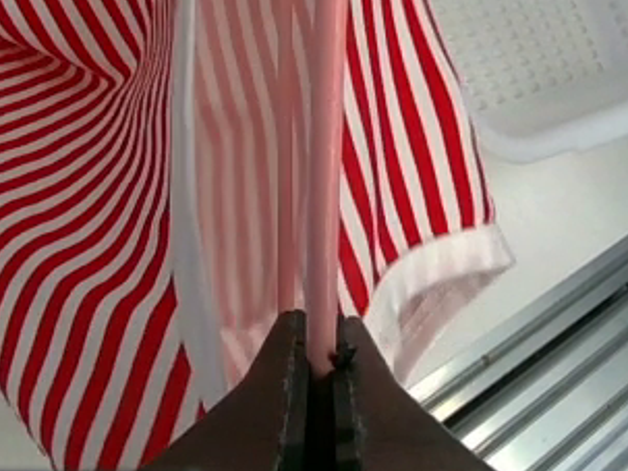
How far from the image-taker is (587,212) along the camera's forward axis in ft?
1.748

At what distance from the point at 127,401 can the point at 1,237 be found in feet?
0.266

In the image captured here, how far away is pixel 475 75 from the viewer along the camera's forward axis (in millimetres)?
511

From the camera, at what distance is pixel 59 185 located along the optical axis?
0.886 ft

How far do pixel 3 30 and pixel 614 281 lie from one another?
0.401 meters

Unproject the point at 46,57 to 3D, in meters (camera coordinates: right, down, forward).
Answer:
(-0.102, -0.068, 0.309)

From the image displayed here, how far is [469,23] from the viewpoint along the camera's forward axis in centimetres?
51.9

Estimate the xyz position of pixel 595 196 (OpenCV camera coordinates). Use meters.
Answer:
(0.190, -0.027, 0.538)

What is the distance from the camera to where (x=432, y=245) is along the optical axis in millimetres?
198

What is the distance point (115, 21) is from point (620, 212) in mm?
383

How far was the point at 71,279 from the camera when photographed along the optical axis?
24.3 cm

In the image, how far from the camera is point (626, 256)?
0.538 m

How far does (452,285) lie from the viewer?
202mm

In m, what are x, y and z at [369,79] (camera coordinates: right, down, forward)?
(0.013, -0.037, 0.193)

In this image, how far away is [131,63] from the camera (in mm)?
290
